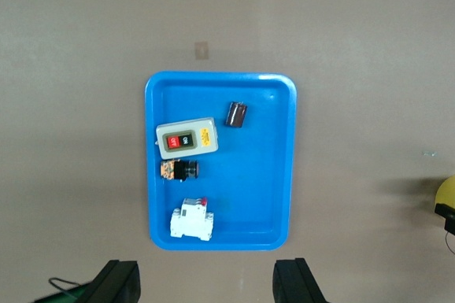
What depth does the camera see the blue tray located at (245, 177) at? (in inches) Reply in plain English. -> The blue tray located at (245, 177) is at a depth of 23.2 in.
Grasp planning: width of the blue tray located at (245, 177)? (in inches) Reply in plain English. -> Edge to edge, the blue tray located at (245, 177) spans 10.3 in.
